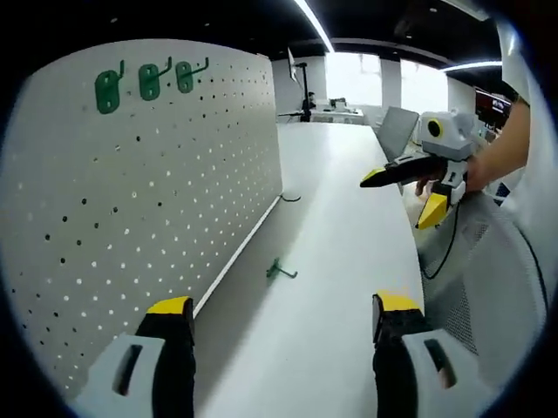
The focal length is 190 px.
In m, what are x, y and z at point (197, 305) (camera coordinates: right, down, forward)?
(-0.135, 0.149, 0.248)

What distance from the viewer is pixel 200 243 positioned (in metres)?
0.247

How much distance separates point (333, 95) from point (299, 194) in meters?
5.413

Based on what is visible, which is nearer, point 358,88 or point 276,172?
point 276,172

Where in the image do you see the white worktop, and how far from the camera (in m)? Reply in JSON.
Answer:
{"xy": [339, 261], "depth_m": 0.314}

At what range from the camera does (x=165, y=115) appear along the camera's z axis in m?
0.153

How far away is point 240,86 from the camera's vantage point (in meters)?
0.259

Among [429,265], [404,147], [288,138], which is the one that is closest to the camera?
[429,265]

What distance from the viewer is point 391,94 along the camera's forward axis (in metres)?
3.958

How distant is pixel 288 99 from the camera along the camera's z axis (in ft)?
15.241

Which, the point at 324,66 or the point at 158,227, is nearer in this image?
the point at 158,227

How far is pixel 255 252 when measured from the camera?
352mm

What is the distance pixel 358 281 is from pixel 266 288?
0.154 metres

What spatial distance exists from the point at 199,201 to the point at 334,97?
5686mm

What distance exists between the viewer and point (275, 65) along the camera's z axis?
4153 mm

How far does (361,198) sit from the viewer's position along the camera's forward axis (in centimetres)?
47.9

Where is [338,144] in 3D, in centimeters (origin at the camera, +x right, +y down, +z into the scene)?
(31.9, -37.8, 94.9)

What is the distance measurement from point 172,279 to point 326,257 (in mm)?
259
